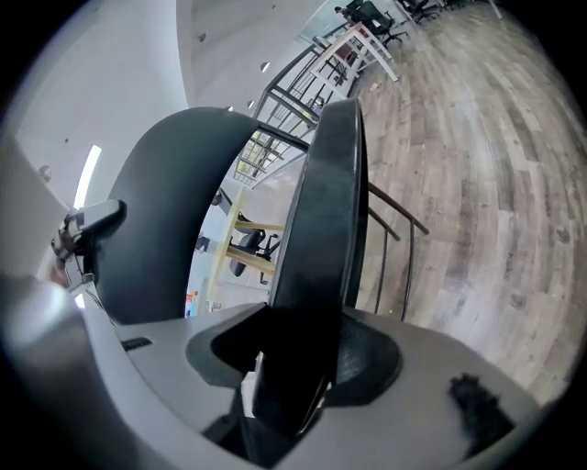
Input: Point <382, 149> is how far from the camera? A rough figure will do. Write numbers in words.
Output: eighty-four centimetres
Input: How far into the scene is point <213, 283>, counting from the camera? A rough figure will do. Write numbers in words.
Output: forty-five centimetres
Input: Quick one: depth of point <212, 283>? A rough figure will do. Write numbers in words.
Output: forty-five centimetres
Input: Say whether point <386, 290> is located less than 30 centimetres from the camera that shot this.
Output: nope
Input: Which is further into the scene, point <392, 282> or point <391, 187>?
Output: point <391, 187>
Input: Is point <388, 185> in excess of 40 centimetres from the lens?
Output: yep
